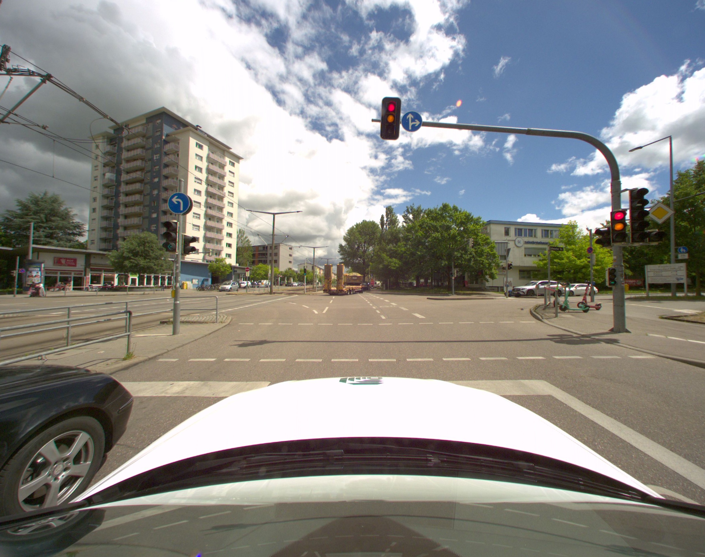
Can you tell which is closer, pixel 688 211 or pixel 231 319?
pixel 231 319

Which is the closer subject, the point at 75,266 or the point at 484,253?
the point at 484,253

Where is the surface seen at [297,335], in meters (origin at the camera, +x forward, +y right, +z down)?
(7.23, -1.65, 1.58)

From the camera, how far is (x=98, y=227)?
222 feet

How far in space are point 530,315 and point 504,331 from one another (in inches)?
163

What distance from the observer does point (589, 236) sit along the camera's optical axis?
36515 millimetres

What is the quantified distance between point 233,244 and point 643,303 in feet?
250

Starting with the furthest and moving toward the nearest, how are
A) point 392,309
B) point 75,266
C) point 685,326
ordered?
point 75,266 > point 392,309 > point 685,326

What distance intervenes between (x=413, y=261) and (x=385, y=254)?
898cm

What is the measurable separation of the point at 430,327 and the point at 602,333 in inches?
168

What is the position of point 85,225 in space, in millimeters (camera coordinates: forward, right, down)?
(60546, -62445, -11781)

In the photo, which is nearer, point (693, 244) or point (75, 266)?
point (693, 244)

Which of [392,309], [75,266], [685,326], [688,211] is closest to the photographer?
[685,326]

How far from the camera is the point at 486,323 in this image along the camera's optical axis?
29.0 feet

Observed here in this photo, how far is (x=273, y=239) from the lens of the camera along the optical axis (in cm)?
3111

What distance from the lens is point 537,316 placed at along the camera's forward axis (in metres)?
9.84

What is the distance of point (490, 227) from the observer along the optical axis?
39945 millimetres

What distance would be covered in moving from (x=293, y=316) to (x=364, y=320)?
10.4ft

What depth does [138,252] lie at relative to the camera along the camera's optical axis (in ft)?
129

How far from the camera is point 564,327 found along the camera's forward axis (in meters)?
7.74

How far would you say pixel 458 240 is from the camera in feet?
107

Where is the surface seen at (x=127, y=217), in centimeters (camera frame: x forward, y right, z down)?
(6599, -5743, -1472)

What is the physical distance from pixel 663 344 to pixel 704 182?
20302 mm
